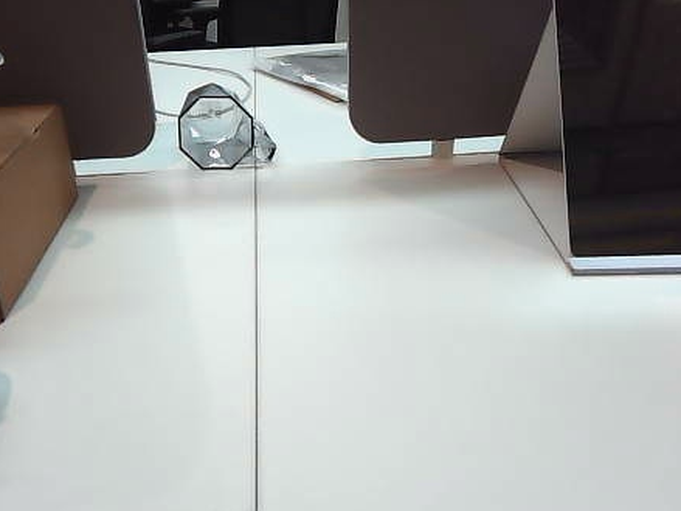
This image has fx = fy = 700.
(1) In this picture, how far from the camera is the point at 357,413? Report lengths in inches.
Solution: Around 15.0 in.
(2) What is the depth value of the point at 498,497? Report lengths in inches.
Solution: The camera is 12.9 in from the point at 498,497.
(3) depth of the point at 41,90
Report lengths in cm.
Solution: Approximately 67.6 cm.
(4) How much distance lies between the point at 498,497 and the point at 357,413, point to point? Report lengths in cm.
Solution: Roughly 8.7 cm.
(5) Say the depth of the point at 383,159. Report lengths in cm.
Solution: The depth is 76.3 cm.
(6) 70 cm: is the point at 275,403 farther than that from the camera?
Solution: no
